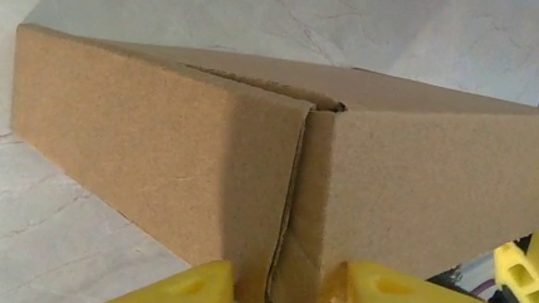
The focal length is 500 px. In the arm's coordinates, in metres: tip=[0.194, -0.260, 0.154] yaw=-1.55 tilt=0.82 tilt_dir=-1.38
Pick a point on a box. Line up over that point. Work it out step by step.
Box: at (266, 150)
Where the gripper would land: (273, 278)
Error right in the picture ≈ 0.003 m
Error up in the picture ≈ 0.025 m
Picture right, in the arm's axes = (cos(yaw), sin(yaw)) = (cos(-1.55), sin(-1.55)) = (0.021, -1.000)
Picture up, in the arm's axes = (-sin(yaw), cos(yaw)) = (1.000, 0.021)
Move = error right × picture right + error up × picture up = 0.003 × (0.021, -1.000) + 0.025 × (1.000, 0.021) = (0.025, -0.002) m
Target = tip + move = (0.194, -0.260) + (0.025, -0.002) = (0.219, -0.262) m
Length of the move = √(0.025² + (-0.002)²) = 0.025 m
Lined up already (within 0.02 m)? 0.025 ≥ 0.02, so no
